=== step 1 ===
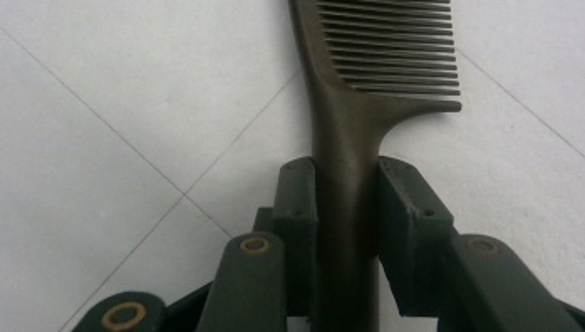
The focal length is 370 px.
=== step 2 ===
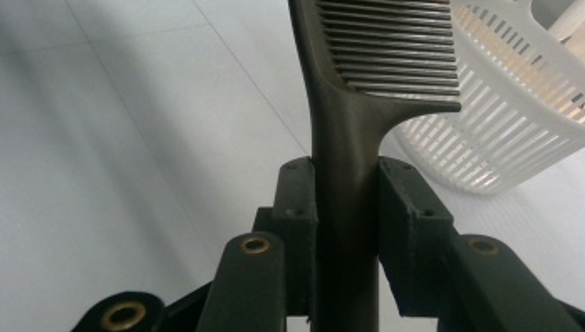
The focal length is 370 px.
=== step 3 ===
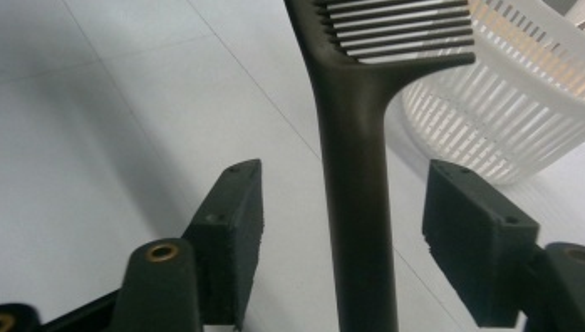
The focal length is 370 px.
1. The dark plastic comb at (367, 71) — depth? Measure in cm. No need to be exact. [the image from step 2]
9
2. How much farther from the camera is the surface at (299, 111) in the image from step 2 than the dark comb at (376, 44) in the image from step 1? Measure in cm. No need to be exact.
19
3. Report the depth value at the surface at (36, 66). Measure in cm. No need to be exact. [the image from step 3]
26
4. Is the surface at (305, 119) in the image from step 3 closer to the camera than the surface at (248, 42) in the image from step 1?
no
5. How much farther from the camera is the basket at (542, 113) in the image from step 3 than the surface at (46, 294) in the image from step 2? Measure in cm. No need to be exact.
3
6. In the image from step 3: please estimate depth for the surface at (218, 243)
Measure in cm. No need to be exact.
7
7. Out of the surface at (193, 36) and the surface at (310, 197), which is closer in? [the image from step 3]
surface at (310, 197)
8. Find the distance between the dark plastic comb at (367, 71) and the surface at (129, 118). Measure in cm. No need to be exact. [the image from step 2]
19
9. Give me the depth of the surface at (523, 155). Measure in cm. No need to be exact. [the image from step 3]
23
